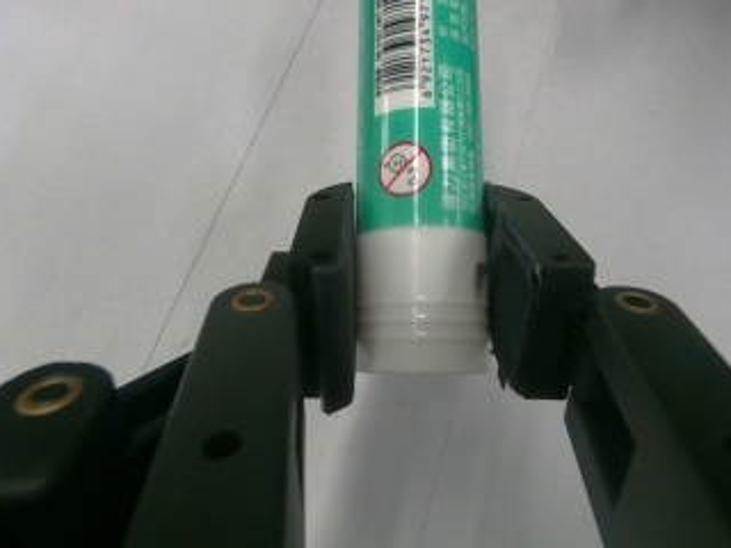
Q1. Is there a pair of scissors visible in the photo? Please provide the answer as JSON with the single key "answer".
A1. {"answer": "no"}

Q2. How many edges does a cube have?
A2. A cube has twelve edges.

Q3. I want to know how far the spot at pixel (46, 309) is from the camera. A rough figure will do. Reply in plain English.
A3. The estimated depth of the spot at pixel (46, 309) from the camera is 156 mm.

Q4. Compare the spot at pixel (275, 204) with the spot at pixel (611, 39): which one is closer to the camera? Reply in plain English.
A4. Between the spot at pixel (275, 204) and the spot at pixel (611, 39), the one closer to the camera is the spot at pixel (275, 204).

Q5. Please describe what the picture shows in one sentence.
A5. The picture shows a dark two-jawed gripper holding a green and white cylindrical tube with a barcode above a pale surface.

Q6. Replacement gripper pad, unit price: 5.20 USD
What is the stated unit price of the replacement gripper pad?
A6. The stated unit price of the replacement gripper pad is 5.20 USD.

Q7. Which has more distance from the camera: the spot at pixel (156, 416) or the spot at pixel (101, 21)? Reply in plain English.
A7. From the camera's viewpoint, the farther of the spot at pixel (101, 21) and the spot at pixel (156, 416) is the spot at pixel (101, 21).

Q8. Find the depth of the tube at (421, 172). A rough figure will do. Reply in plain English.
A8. The depth at the tube at (421, 172) is 86 mm.

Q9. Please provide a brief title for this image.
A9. Robotic Gripper Holding a Green-and-White Tube

